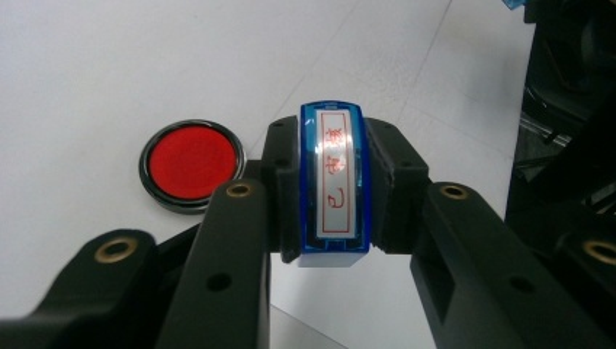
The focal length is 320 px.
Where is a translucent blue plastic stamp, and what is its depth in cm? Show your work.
Pixel: (334, 163)
Edges: (301, 183), (369, 183)
Span in pixels = 369 - 301 = 68 px
Real span ≈ 1.9 cm
Depth = focal length × real span / span in pixels = 320 × 1.9 / 68 = 8.9 cm
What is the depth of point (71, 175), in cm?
20.6
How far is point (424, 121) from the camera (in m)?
0.28
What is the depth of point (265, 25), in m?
0.30
